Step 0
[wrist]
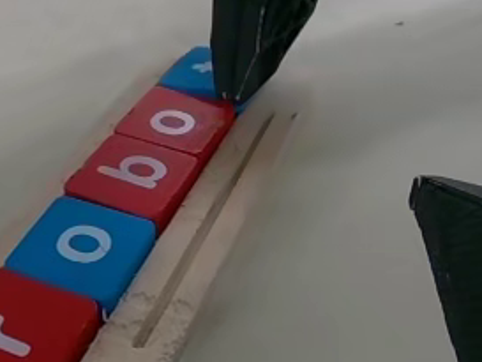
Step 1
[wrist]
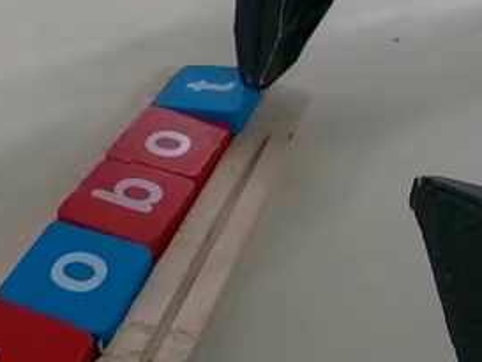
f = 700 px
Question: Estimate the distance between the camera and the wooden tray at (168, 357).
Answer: 6.5 inches

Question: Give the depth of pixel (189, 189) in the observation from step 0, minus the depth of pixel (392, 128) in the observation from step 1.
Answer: -1.9 inches

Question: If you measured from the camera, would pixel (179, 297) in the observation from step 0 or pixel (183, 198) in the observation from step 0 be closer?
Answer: pixel (179, 297) in the observation from step 0

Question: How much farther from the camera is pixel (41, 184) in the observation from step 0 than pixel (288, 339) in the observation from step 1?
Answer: 1.5 inches

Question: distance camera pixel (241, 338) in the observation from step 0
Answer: 7.0 inches

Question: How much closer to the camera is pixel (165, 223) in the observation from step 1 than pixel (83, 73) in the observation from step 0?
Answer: 3.1 inches

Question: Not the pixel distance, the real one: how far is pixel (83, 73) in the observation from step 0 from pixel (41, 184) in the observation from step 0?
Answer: 2.9 inches

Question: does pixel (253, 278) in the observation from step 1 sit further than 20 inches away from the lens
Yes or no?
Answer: no

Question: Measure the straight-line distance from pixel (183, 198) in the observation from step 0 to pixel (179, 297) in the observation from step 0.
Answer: 1.6 inches

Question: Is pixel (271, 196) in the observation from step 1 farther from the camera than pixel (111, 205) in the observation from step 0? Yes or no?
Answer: yes

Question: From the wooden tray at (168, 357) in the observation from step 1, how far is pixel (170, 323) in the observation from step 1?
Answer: 0.5 inches

